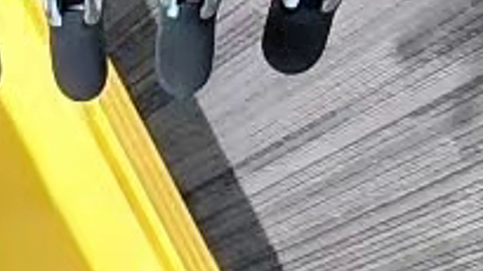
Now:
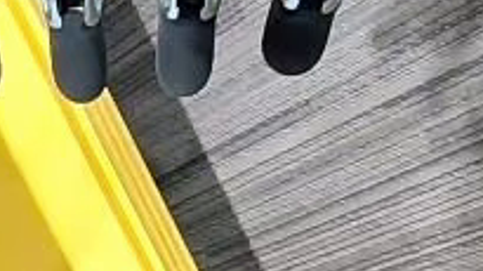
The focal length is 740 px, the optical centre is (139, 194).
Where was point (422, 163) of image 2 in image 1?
[453, 172]
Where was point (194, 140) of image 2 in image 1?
[220, 155]
